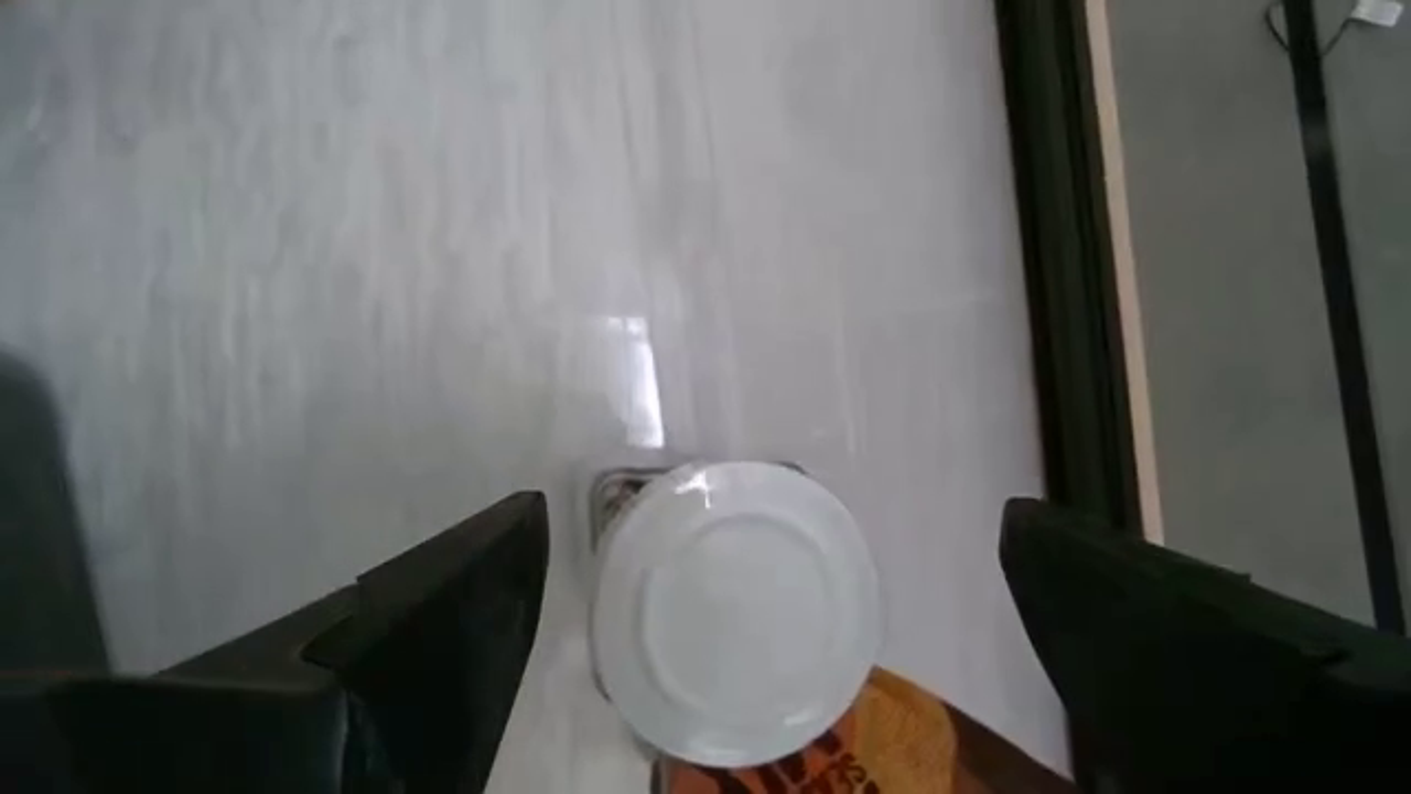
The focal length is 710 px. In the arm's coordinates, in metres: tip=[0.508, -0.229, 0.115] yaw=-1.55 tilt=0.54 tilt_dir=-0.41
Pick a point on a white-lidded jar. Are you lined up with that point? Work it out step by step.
White-lidded jar: pixel (735, 612)
Going straight down, the gripper lands at: (782, 521)
Offset right in the picture ≈ -0.008 m
Offset up in the picture ≈ -0.013 m
Picture right, in the arm's axes = (cos(yaw), sin(yaw)) = (cos(-1.55), sin(-1.55)) = (0.021, -1.000)
Picture up, in the arm's axes = (-sin(yaw), cos(yaw)) = (1.000, 0.021)
Move = offset right × picture right + offset up × picture up = -0.008 × (0.021, -1.000) + (-0.013) × (1.000, 0.021) = (-0.013, 0.008) m
New position = tip + move = (0.508, -0.229) + (-0.013, 0.008) = (0.495, -0.221) m
Distance to move = √((-0.013)² + 0.008²) = 0.015 m
Lined up (within 0.02 m)? 0.015 < 0.02, so yes
